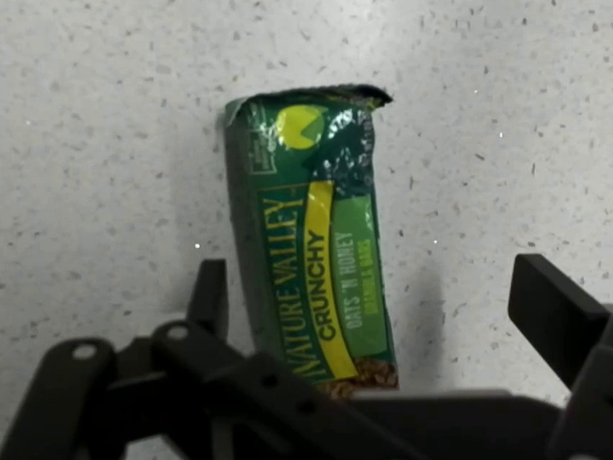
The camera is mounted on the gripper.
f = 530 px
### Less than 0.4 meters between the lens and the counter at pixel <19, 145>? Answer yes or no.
yes

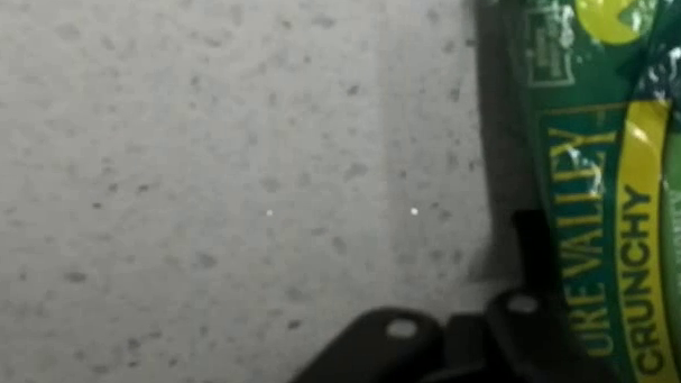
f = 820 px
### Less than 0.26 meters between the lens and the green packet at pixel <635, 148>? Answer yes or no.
yes

